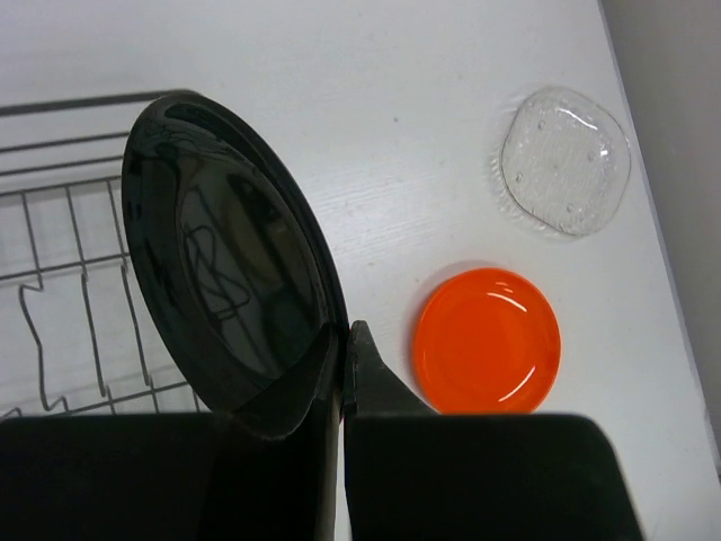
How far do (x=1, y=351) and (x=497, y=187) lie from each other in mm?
452

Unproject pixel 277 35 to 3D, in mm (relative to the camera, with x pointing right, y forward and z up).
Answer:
(-77, 403, 217)

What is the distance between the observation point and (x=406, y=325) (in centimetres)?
41.6

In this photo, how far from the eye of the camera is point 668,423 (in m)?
0.476

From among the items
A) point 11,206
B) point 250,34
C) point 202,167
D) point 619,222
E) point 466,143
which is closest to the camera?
point 202,167

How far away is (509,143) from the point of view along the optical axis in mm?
449

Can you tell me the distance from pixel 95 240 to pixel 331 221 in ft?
0.645

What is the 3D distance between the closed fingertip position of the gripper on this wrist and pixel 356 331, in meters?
0.020

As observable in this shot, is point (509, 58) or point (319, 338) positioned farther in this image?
point (509, 58)

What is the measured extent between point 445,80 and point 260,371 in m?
0.359

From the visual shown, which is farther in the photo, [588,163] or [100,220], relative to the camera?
[588,163]

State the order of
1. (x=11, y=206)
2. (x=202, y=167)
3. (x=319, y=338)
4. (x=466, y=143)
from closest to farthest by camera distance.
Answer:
1. (x=319, y=338)
2. (x=202, y=167)
3. (x=11, y=206)
4. (x=466, y=143)

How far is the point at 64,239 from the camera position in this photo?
0.356 meters

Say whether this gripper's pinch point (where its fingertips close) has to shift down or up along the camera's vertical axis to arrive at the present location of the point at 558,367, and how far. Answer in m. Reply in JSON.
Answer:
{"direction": "down", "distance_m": 0.073}

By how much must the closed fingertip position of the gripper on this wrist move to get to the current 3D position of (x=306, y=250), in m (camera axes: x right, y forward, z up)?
(-0.014, 0.009, 0.027)

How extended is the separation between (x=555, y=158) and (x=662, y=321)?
215 millimetres

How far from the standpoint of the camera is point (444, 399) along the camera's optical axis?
412 millimetres

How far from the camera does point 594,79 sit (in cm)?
47.5

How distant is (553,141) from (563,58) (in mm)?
93

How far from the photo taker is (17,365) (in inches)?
13.57

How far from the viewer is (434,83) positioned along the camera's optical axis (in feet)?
1.424

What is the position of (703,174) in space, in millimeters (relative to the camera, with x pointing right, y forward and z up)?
(362, 468, 106)

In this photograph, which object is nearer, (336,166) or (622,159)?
(336,166)

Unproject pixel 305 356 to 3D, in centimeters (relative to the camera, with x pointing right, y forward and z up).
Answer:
(-1.4, 10.9, -2.0)

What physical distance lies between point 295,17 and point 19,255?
311 millimetres

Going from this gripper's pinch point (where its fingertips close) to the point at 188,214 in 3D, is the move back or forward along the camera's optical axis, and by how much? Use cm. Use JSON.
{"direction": "forward", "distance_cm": 4.2}

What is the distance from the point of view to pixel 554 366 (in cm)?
43.3
